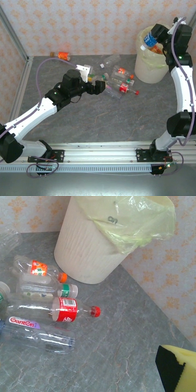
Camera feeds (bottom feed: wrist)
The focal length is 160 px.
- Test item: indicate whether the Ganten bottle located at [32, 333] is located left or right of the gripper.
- Left.
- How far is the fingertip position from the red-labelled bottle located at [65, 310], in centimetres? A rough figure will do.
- ~29 centimetres.
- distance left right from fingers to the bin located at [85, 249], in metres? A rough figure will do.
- Right: 0.02 metres.
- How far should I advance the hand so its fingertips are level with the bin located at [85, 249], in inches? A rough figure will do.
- ~15 inches.
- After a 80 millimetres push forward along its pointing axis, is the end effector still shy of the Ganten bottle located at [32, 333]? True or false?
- True.
